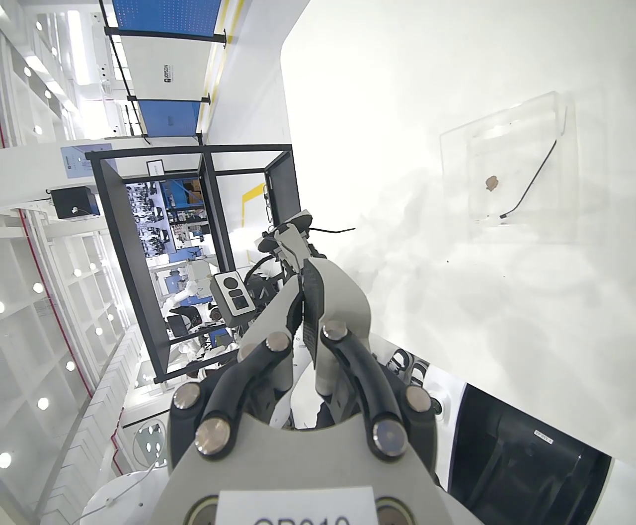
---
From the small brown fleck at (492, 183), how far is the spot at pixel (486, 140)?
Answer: 4.3cm
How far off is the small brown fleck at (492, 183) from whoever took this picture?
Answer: 23.2cm
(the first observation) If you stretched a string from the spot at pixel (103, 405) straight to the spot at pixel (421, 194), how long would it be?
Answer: 493.4cm
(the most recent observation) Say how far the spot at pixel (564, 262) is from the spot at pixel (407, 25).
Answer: 31.1cm
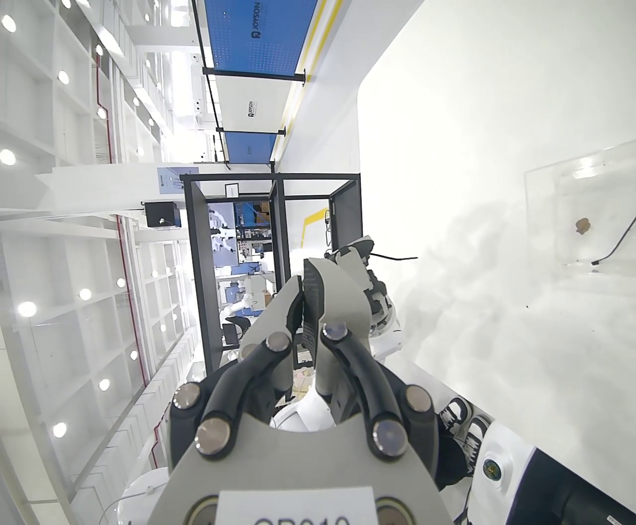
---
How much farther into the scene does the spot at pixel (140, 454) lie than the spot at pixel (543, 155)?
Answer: 289.3cm
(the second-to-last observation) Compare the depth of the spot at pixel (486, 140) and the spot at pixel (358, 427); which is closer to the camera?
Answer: the spot at pixel (358, 427)
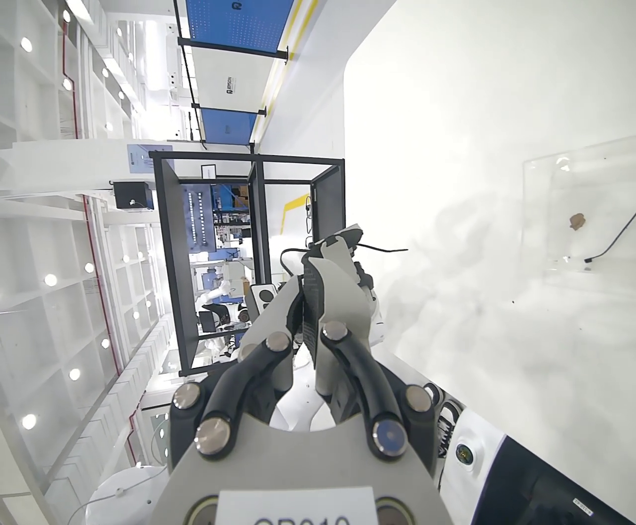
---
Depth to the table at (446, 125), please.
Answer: 31.0cm
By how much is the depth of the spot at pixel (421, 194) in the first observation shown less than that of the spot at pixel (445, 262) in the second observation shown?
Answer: 5.8cm
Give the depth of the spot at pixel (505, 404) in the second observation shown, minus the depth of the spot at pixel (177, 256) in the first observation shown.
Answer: -341.9cm
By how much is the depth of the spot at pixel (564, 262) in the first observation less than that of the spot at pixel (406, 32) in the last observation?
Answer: 16.4cm
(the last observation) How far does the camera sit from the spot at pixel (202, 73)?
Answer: 225.3cm
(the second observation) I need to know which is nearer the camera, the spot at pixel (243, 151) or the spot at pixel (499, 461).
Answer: the spot at pixel (499, 461)
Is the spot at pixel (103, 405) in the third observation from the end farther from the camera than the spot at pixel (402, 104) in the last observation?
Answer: yes
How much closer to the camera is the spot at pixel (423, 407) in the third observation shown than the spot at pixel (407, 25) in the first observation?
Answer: 20.2cm
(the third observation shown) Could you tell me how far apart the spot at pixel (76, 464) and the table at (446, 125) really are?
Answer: 434.4cm
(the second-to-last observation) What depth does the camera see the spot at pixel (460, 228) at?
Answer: 33.2cm
